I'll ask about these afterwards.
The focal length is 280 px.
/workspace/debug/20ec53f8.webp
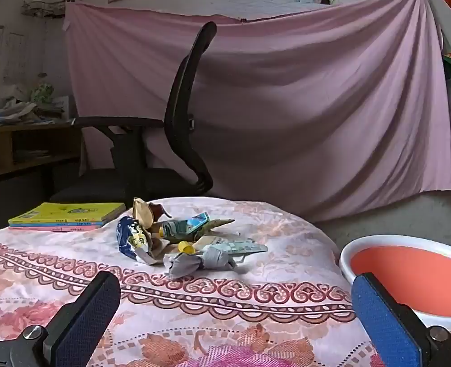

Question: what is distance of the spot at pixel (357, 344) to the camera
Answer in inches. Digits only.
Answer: 6.3

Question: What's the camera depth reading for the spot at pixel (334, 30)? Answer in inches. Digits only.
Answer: 42.3

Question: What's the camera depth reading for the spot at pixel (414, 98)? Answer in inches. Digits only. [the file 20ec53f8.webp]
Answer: 42.5

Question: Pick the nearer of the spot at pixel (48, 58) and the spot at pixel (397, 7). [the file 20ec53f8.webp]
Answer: spot at pixel (397, 7)

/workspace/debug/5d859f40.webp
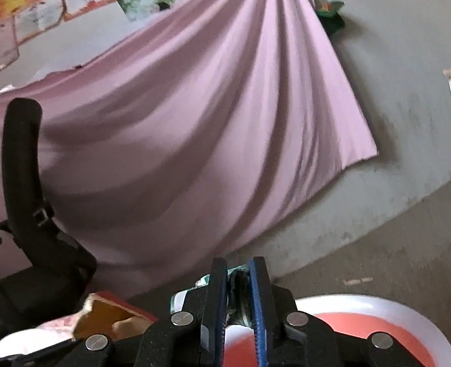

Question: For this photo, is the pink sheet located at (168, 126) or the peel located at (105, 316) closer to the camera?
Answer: peel

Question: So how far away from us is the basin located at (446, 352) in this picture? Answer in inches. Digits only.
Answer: 6.1

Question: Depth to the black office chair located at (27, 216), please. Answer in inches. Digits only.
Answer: 22.2

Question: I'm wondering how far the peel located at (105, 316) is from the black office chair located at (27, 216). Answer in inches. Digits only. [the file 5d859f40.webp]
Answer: 23.5

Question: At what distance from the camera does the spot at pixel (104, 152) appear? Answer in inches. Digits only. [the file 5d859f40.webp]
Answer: 38.7

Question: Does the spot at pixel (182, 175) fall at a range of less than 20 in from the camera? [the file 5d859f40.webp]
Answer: nope

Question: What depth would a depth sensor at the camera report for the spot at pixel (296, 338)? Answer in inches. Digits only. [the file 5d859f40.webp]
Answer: 2.7

